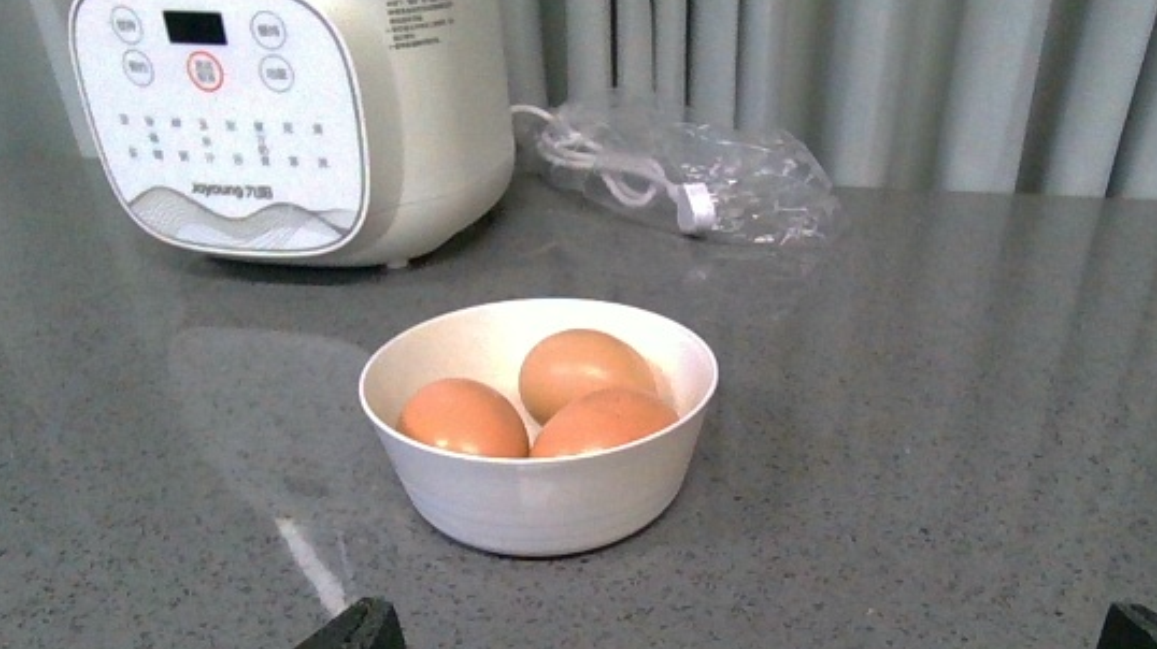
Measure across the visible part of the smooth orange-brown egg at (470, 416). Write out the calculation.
Actual size: about 3.8 cm
Edge pixels: (408, 405), (524, 426)
Apparent size = sqrt((524 - 408)^2 + (426 - 405)^2) = 118 px
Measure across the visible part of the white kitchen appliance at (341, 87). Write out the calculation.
Actual size: about 22.2 cm
Edge pixels: (80, 87), (506, 87)
Apparent size = 506 - 80 = 426 px
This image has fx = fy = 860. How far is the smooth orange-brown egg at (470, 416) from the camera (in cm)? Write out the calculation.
Depth = focal length * actual size / apparent size = 860 * 3.8 / 118 = 27.7 cm
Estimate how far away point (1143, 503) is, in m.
0.310
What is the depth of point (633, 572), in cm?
27.1
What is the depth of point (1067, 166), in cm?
68.1
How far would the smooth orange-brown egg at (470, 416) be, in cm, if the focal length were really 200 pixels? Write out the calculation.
Depth = focal length * actual size / apparent size = 200 * 3.8 / 118 = 6.4 cm
